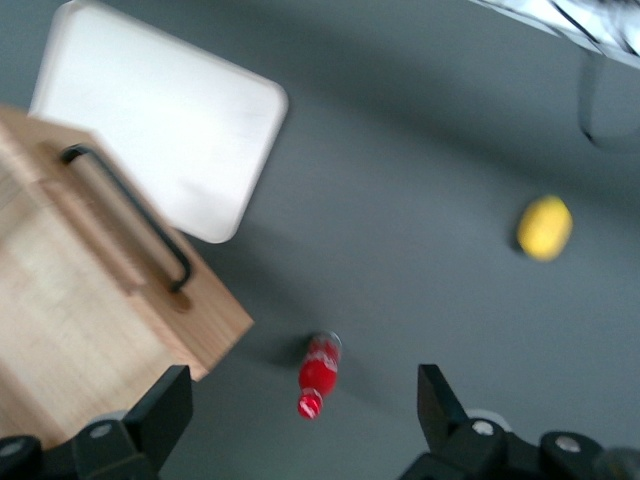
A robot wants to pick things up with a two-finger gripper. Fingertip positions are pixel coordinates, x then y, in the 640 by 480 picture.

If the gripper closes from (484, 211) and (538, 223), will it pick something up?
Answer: No

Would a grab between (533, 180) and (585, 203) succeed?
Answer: No

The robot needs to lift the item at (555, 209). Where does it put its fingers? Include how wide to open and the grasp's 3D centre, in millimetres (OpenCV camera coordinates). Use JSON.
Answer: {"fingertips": [[511, 231], [571, 223]], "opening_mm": 85, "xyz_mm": [318, -19, 562]}

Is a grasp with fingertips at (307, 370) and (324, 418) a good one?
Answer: Yes

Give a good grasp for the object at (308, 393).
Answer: [[287, 377], [340, 405]]

